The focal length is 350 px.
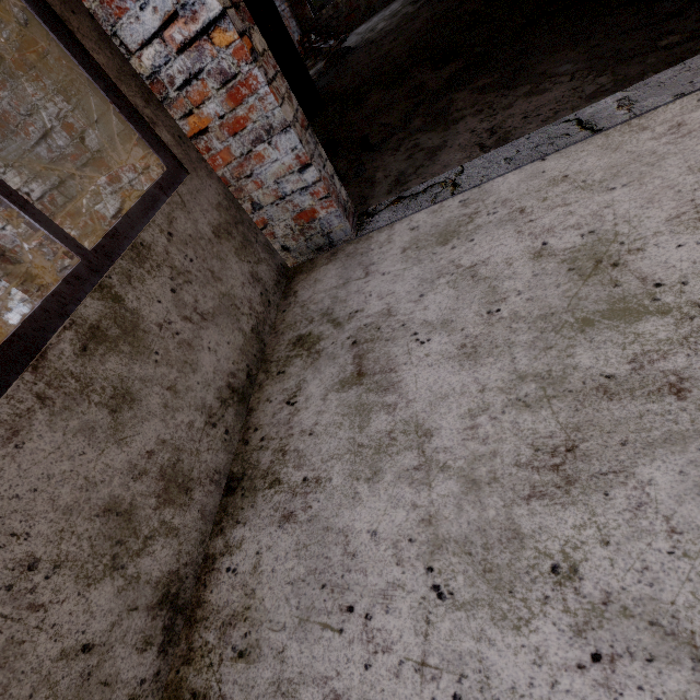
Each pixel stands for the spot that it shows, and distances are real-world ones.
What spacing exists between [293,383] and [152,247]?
32.6 inches

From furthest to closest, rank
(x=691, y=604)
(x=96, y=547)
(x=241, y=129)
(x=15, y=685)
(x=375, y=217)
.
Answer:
(x=375, y=217) > (x=241, y=129) > (x=96, y=547) > (x=15, y=685) > (x=691, y=604)

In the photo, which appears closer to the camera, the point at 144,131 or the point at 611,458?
the point at 611,458

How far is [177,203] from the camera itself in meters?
1.64

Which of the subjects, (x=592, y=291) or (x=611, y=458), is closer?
(x=611, y=458)

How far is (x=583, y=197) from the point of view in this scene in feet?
4.85

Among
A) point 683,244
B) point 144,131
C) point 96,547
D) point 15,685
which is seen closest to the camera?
point 15,685

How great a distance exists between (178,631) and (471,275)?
5.58 ft

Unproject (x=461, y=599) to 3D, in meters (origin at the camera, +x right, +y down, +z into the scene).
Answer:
(0.27, 0.61, 0.85)

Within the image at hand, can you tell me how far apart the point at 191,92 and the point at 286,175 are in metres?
0.55

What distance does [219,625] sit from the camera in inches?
43.6

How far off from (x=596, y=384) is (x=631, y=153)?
3.85 feet

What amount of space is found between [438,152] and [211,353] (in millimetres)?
1990

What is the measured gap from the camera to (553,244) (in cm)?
140

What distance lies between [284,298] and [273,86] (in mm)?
1074

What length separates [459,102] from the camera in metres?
2.72

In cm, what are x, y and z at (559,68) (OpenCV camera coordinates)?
(136, -182, 227)

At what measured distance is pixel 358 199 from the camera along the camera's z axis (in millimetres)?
2537

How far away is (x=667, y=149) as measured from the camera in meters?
1.41

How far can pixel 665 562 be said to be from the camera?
73 cm

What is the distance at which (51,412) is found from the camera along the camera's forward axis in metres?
1.00

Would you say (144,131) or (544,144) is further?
(544,144)

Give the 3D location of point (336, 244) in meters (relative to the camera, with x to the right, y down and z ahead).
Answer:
(-0.09, -0.68, 2.25)
